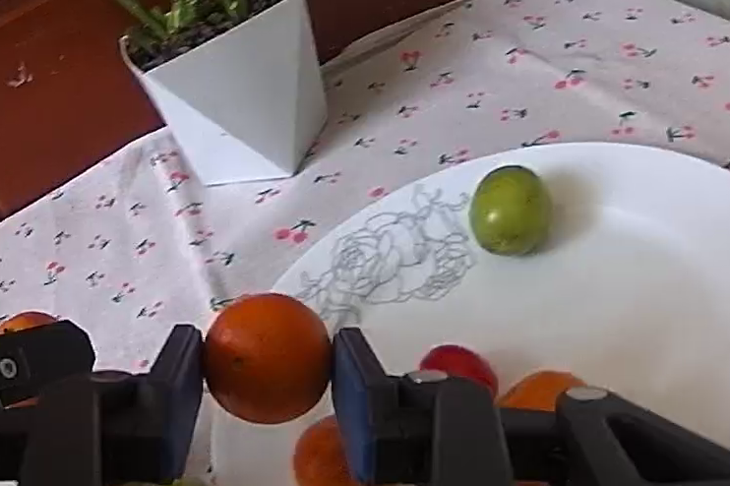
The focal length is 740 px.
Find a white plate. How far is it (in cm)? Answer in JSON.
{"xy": [674, 284], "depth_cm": 20.9}
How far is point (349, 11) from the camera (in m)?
0.438
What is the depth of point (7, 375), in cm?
14.7
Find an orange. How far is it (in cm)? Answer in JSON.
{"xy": [270, 351], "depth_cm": 13.2}
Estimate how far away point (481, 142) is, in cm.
32.6
